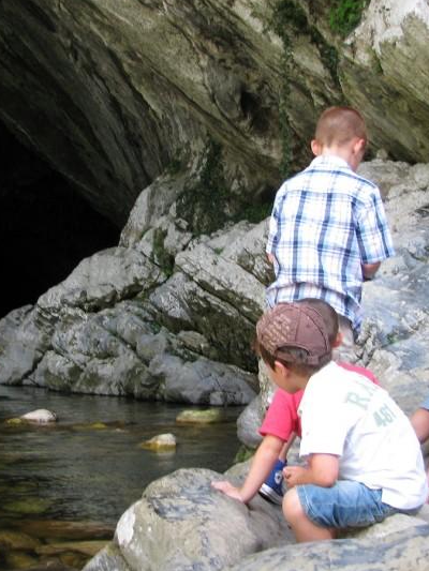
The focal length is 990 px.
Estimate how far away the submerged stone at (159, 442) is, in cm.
902.3
